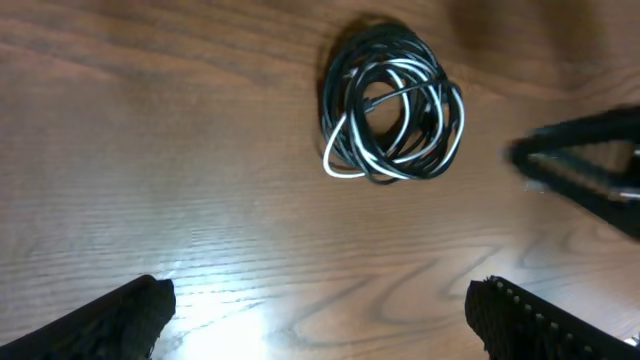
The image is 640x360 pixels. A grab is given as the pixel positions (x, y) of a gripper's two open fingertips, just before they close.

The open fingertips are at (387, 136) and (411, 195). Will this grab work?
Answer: Yes

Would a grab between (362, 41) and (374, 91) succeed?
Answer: No

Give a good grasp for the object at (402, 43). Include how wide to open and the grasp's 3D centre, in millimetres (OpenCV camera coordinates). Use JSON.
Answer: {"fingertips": [[375, 117], [386, 16]], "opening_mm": 85, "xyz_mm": [50, -97, 280]}

